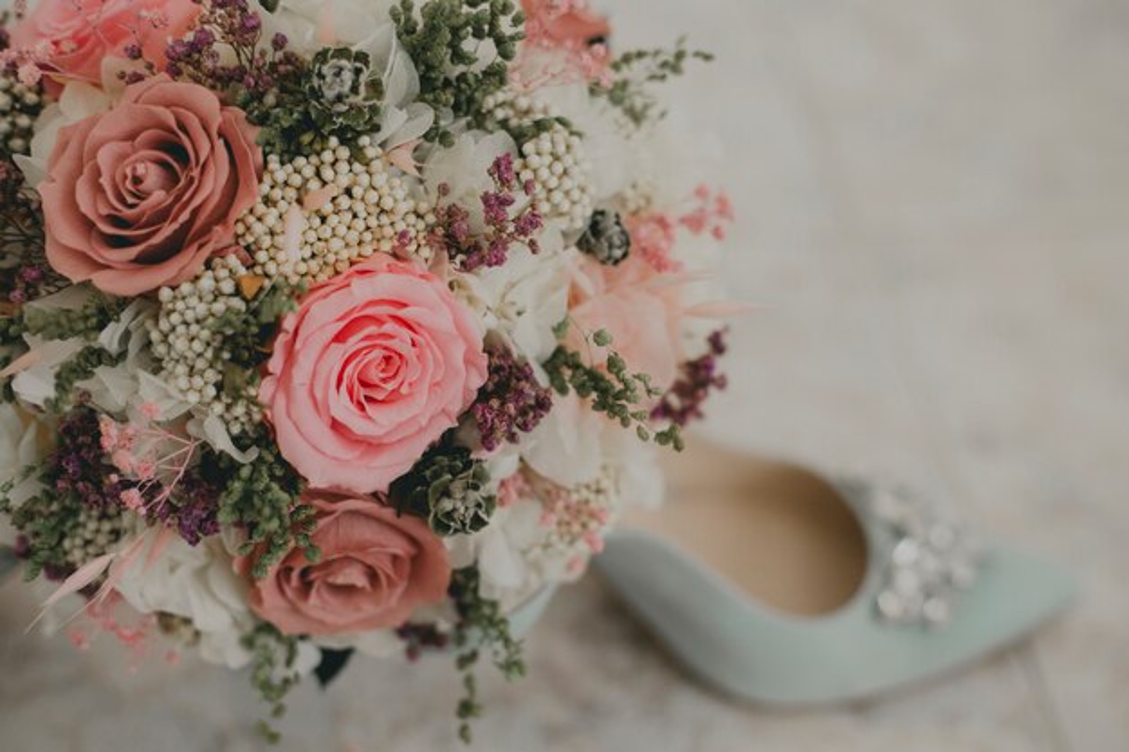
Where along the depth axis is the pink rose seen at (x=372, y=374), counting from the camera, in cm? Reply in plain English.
The z-distance from the camera to the pink rose seen at (x=372, y=374) is 41.7 centimetres.
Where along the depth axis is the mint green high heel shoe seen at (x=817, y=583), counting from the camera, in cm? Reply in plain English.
The z-distance from the camera to the mint green high heel shoe seen at (x=817, y=583) is 62.7 centimetres.
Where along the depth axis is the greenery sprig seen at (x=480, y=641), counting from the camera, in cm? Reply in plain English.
The z-distance from the camera to the greenery sprig seen at (x=480, y=641) is 49.0 centimetres.
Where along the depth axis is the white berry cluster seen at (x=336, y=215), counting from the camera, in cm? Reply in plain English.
The z-distance from the camera to the white berry cluster seen at (x=336, y=215) is 43.0 centimetres.
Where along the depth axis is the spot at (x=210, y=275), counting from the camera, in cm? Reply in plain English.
The z-distance from the camera to the spot at (x=210, y=275) is 42.0 centimetres.
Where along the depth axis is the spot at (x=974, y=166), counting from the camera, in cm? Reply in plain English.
The z-distance from the camera to the spot at (x=974, y=166) is 83.2 centimetres.
